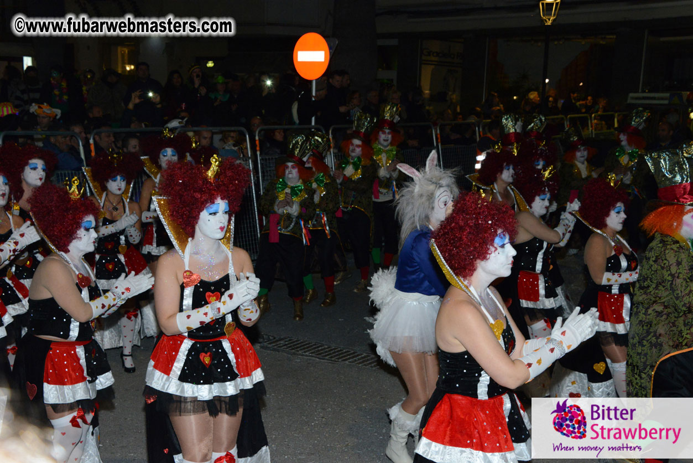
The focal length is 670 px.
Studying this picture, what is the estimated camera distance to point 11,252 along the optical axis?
4941 mm

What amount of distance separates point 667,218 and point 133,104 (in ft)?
28.0

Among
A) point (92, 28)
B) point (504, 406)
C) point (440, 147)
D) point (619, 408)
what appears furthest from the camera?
point (92, 28)

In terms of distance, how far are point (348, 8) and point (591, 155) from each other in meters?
5.71

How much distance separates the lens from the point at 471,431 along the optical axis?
3.20 meters

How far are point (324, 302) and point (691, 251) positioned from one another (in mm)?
4948

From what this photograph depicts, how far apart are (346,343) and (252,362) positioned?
3272 mm

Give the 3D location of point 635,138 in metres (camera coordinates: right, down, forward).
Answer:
(4.42, -1.43, 10.25)

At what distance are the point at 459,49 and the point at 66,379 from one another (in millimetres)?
20470

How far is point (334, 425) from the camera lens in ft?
17.2

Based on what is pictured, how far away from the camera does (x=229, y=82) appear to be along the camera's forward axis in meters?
11.7

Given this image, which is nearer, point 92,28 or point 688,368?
point 688,368

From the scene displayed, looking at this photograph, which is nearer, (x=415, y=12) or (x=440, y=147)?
(x=440, y=147)

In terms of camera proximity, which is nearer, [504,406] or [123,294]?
[504,406]

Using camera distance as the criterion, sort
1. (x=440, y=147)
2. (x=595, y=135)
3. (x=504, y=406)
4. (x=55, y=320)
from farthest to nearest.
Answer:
(x=595, y=135) → (x=440, y=147) → (x=55, y=320) → (x=504, y=406)

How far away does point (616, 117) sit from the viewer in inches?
602

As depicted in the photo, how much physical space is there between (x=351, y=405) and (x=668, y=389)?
257cm

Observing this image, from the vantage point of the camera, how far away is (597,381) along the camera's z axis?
16.4 ft

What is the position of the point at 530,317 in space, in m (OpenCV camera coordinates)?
(1.57, 0.73, 5.72)

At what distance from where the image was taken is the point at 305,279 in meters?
8.38

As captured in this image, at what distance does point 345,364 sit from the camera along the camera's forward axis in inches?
255

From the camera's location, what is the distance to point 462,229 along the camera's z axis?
3.25 m

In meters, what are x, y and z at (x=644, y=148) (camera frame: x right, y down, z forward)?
(4.58, -1.28, 10.29)
